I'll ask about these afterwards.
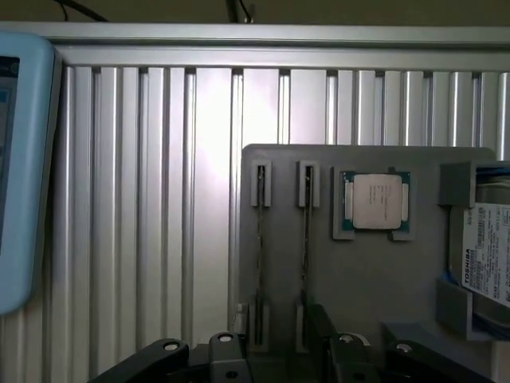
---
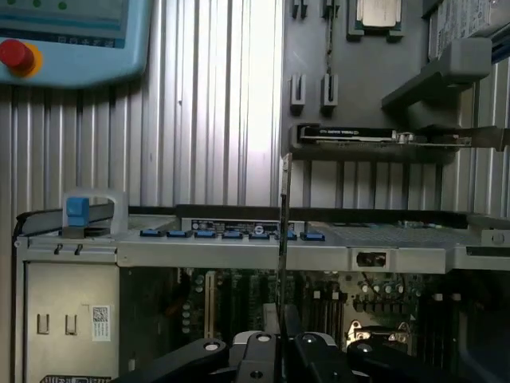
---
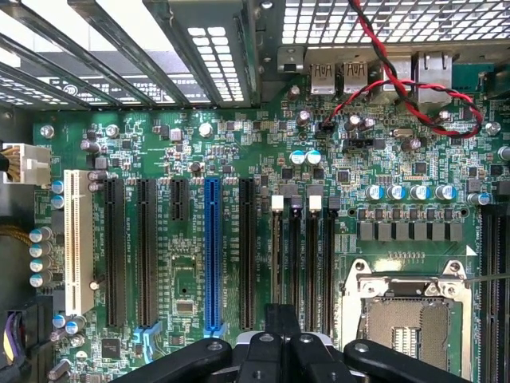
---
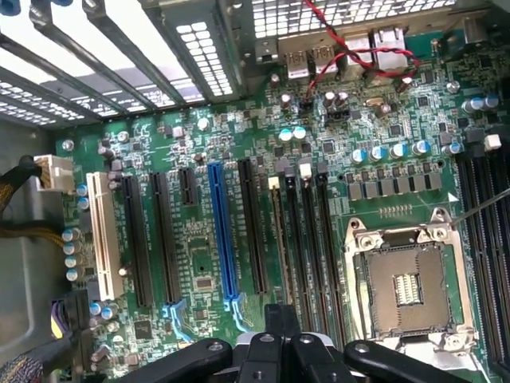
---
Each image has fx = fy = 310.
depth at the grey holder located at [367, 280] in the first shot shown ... 25.4 centimetres
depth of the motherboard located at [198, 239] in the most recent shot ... 21.9 centimetres
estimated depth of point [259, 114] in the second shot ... 38.1 centimetres
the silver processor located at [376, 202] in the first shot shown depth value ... 24.0 centimetres
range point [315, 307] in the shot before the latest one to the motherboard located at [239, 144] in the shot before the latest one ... 10.9 centimetres
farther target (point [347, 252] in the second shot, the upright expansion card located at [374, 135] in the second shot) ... the upright expansion card located at [374, 135] in the second shot
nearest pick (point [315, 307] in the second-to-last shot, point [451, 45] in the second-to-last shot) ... point [451, 45] in the second-to-last shot
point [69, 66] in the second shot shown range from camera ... 34.2 centimetres
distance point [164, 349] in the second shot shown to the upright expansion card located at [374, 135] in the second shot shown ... 30.5 centimetres
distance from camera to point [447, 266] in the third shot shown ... 18.7 centimetres
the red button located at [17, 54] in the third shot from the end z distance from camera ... 32.3 centimetres
